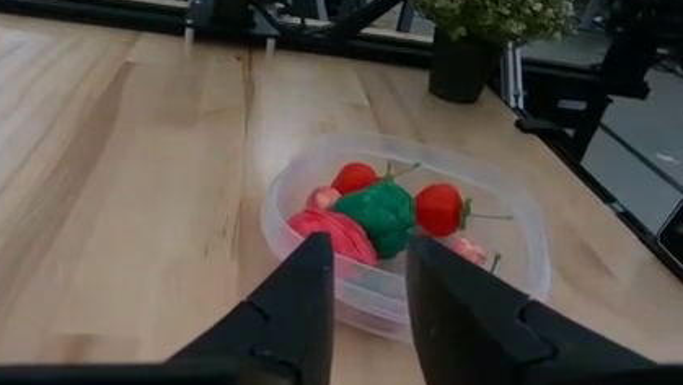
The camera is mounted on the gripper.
Prompt: Tell me by how much pixel (341, 54) is farther from the camera than pixel (28, 194).
Response: 0.406 m.

Prompt: what is distance of pixel (2, 196) to the camera
Response: 0.348 m.

Prompt: Straight-line distance, pixel (341, 54) to pixel (290, 41)?
Response: 0.076 m.

Prompt: In three-dimensional space, how far apart are pixel (259, 278) and pixel (2, 196)?
Response: 0.187 m.

Prompt: If I'm looking through this camera, how far away is pixel (194, 80)?
Response: 0.584 m.

